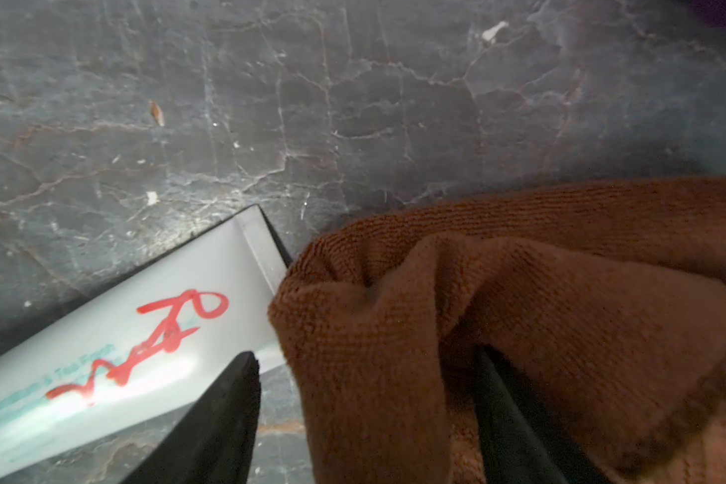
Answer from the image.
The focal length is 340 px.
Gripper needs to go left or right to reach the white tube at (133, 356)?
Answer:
left
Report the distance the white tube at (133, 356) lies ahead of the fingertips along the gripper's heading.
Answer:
0.8 cm
